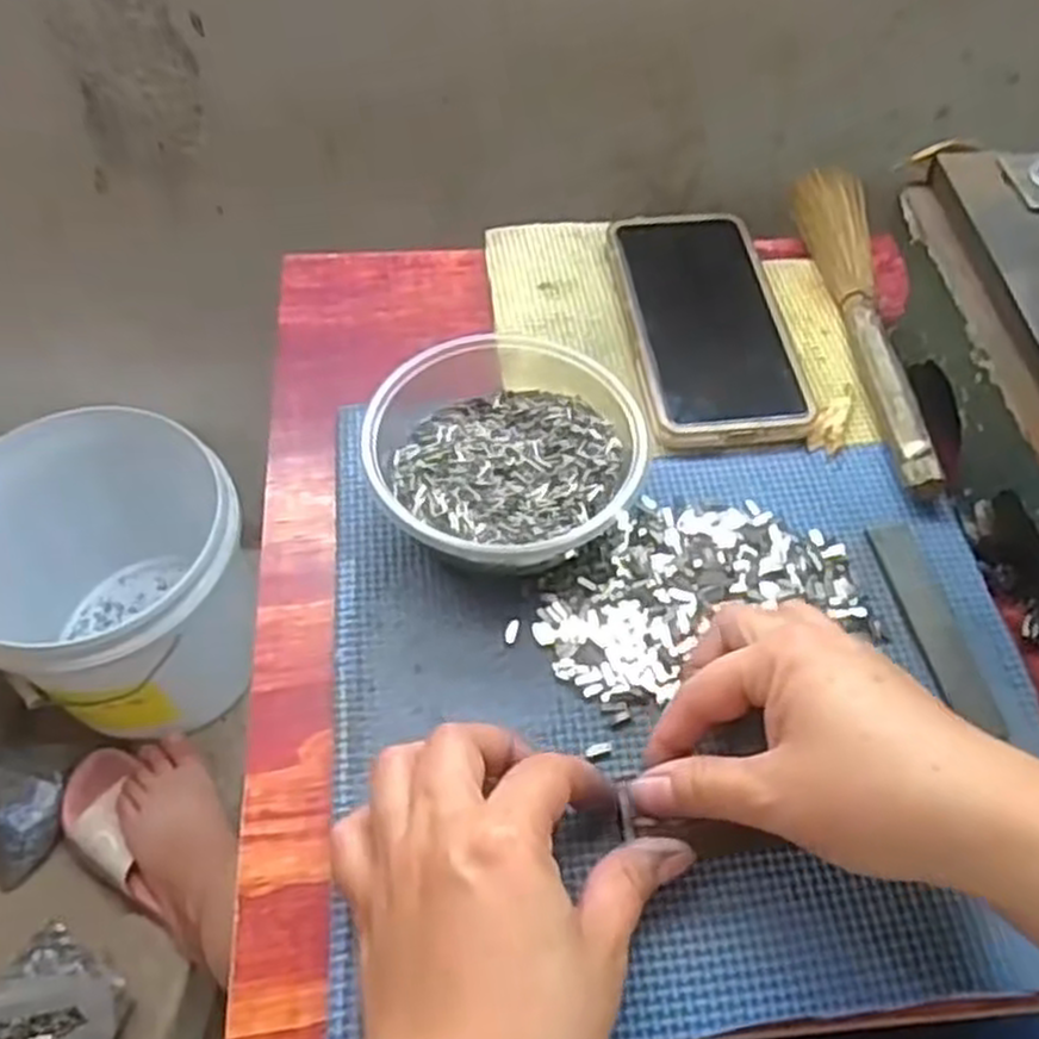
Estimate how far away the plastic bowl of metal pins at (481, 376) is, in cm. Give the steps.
Edge pixels: (361, 451), (648, 451)
Real span parallel to the image plane ≈ 12.2 cm
Span in the image = 648 − 361 = 287 px
Focal length ≈ 940 px
Distance = focal length × real span / span in the image = 940 × 12.2 / 287 = 40.0 cm
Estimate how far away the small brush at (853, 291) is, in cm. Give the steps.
Edge pixels: (817, 168), (909, 490)
Real span parallel to the image plane ≈ 17.0 cm
Span in the image = √((909 − 817)² + (490 − 168)²) = 335 px
Distance = focal length × real span / span in the image = 940 × 17.0 / 335 = 47.7 cm
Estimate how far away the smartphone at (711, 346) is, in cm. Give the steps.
Edge pixels: (681, 215), (741, 445)
Real span parallel to the image plane ≈ 12.1 cm
Span in the image = √((741 − 681)² + (445 − 215)²) = 238 px
Distance = focal length × real span / span in the image = 940 × 12.1 / 238 = 47.8 cm
